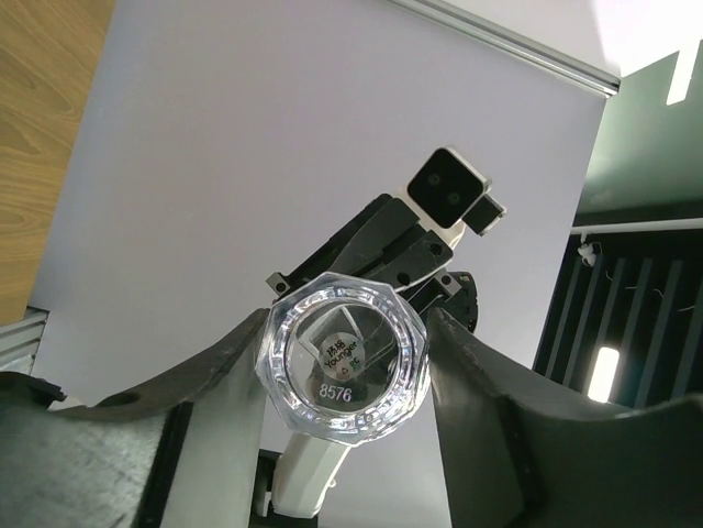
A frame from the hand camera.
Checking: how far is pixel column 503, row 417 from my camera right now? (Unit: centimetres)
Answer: 7.2 centimetres
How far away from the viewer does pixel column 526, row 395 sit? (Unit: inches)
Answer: 2.9 inches
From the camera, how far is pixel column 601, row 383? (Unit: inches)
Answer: 99.8 inches
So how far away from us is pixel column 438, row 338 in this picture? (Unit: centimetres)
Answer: 12.6 centimetres
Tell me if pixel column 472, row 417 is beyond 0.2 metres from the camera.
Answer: no
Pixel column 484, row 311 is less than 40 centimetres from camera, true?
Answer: no
